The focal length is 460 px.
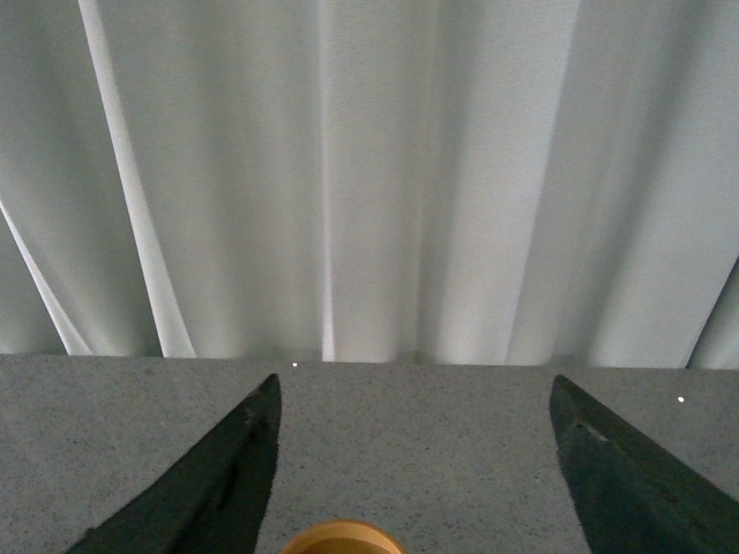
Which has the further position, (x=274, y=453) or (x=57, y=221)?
(x=57, y=221)

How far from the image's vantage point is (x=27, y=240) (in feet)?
1.519

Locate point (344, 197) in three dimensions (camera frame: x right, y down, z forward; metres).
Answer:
(-0.024, -0.081, 0.436)

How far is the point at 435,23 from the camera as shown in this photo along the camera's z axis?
38.4cm

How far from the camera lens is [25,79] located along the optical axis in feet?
1.333

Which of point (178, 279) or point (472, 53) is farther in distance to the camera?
point (178, 279)

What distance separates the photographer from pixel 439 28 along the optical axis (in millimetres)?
387

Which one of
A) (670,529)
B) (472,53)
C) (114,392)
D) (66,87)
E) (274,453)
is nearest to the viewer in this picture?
(670,529)

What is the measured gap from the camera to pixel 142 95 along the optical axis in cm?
38.1

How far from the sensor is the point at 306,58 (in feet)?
1.298

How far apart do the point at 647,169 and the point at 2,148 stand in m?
0.604

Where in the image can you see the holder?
(344, 540)

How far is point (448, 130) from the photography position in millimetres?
431

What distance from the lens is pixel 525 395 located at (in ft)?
1.698

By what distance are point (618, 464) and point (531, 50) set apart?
368mm

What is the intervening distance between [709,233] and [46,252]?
0.679m

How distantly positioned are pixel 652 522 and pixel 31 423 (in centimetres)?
59.3

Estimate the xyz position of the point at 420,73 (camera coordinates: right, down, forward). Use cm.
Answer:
(4.4, -18.1, 39.6)
